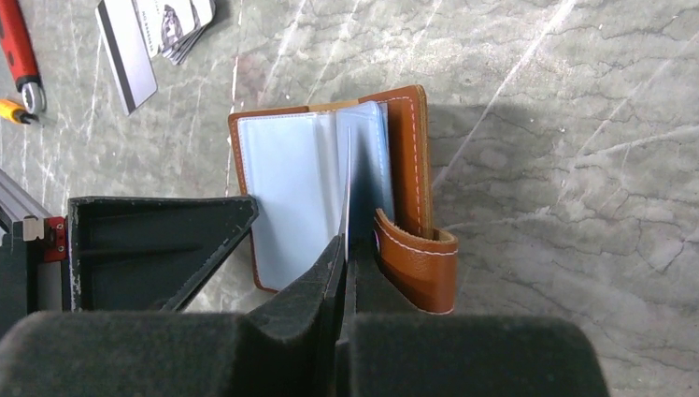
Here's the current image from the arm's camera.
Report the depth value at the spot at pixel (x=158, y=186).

305 mm.

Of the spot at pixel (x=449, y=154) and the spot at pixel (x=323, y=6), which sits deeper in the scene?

The spot at pixel (x=323, y=6).

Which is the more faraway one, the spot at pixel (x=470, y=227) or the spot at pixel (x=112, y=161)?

The spot at pixel (x=112, y=161).

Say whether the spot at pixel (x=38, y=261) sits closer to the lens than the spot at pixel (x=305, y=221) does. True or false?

True.

